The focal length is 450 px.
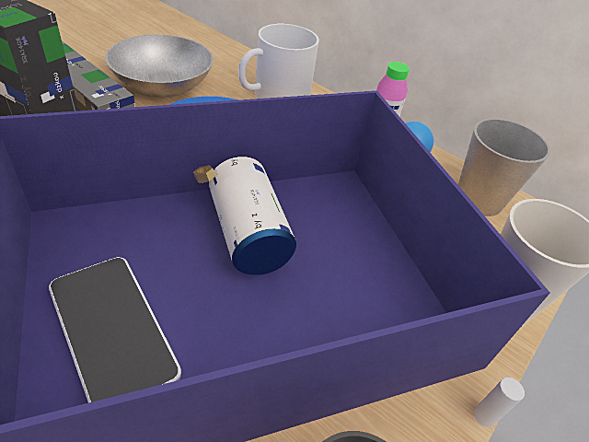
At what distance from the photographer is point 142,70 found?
0.729m

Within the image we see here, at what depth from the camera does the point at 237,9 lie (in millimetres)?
917

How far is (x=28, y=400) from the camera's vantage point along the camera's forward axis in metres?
0.356

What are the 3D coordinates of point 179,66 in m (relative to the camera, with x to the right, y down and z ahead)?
(-0.190, -0.253, 0.746)

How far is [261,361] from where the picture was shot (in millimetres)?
276

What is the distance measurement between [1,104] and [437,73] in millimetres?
605

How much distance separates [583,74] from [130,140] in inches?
21.96

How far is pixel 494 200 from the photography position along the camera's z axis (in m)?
0.558

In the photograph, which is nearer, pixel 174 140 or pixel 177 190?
pixel 174 140

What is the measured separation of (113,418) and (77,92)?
1.628 feet

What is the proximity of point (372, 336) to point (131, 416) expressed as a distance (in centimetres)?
15.5

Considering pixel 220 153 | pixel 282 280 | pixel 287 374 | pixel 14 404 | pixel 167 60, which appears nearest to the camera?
pixel 287 374

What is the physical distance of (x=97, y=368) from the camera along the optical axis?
0.372 m

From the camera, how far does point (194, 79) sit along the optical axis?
65.9 centimetres

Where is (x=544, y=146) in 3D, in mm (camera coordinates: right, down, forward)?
(297, -88, 540)

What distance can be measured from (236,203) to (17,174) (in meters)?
0.224

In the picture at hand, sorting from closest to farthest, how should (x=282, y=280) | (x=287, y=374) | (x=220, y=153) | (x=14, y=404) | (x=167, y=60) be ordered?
1. (x=287, y=374)
2. (x=14, y=404)
3. (x=282, y=280)
4. (x=220, y=153)
5. (x=167, y=60)

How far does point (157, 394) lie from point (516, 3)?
2.043 ft

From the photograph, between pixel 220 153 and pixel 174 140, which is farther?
pixel 220 153

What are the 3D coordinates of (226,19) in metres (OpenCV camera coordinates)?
(-0.142, -0.422, 0.952)

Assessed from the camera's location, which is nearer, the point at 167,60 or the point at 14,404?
the point at 14,404

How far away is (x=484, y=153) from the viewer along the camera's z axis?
0.524 m

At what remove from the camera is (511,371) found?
42.8cm
